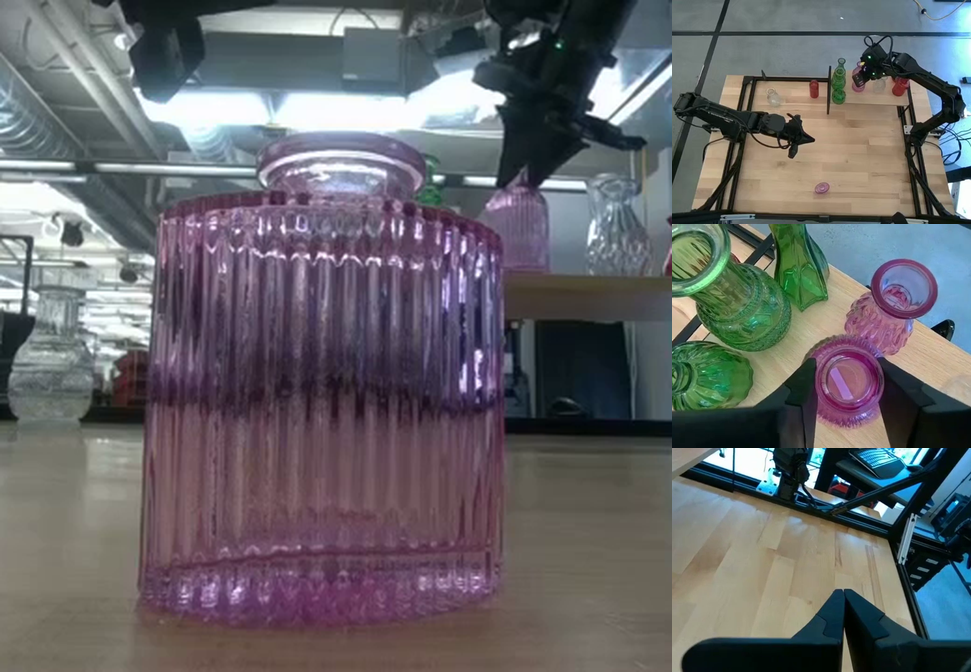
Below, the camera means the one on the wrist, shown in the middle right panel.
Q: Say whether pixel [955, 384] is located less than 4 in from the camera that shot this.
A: Nope
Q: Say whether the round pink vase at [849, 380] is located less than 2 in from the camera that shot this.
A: Nope
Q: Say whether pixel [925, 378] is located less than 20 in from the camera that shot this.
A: Yep
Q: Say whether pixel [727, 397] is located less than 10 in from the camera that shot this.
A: Yep
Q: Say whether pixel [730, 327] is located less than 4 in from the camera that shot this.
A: Nope
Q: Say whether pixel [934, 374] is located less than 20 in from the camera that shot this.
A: Yep
